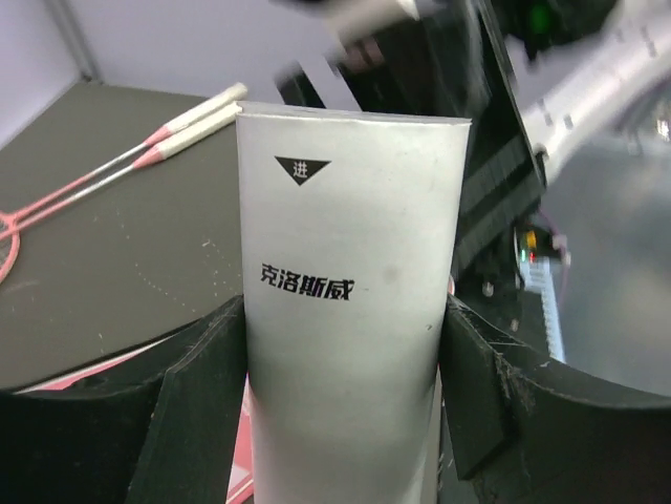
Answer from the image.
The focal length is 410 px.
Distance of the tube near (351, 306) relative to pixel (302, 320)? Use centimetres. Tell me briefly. roughly 1.4 centimetres
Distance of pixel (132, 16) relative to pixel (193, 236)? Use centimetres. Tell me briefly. roughly 47.7 centimetres
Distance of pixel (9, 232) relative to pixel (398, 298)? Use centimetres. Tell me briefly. roughly 60.6 centimetres
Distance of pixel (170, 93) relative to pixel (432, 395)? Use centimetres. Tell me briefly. roughly 78.7 centimetres
